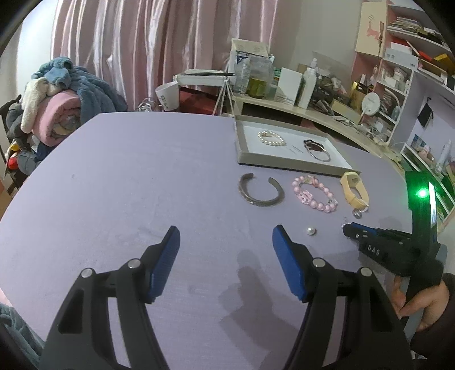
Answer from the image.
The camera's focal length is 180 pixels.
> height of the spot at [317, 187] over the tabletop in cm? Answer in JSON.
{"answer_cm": 0.0}
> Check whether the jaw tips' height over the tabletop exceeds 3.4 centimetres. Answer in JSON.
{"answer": true}
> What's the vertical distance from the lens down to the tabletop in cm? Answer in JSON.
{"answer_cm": 18.1}
